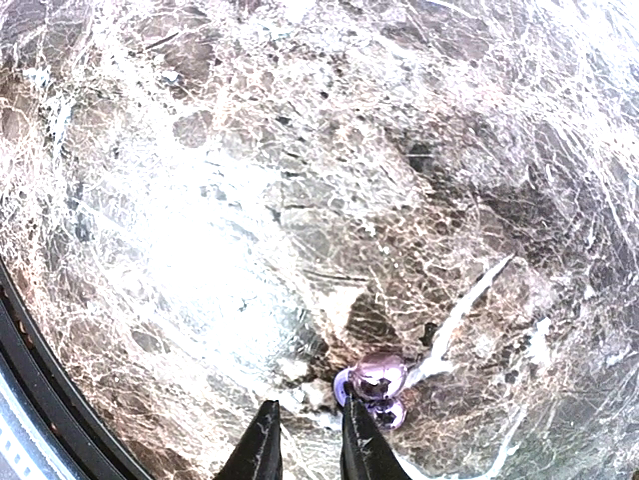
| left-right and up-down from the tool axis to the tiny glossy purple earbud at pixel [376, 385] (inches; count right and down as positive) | (+0.8, -0.2) |
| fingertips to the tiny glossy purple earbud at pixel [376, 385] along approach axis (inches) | 0.3 |
